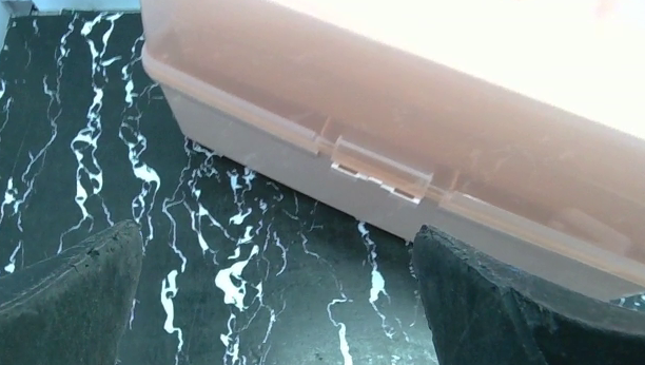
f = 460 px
**Question:** How far into the scene is the surface at <330, 288>, counting from the camera, in centimeters? Spell it out.
**Answer:** thirty-nine centimetres

**Question:** Is the surface at <332, 59> nearer than 16 centimetres to the camera or not?
**Answer:** no

**Question:** Estimate the camera's range to the surface at <518, 206>. (Unit: centimeters) Spell it out.
**Answer:** thirty-one centimetres

**Question:** In terms of distance from the camera, by what margin does the surface at <144, 142> exceed the surface at <402, 356>, in centimeters? Spell it out.
**Answer:** seven centimetres

**Question:** the surface at <290, 280> further than 60 centimetres from cam
**Answer:** no

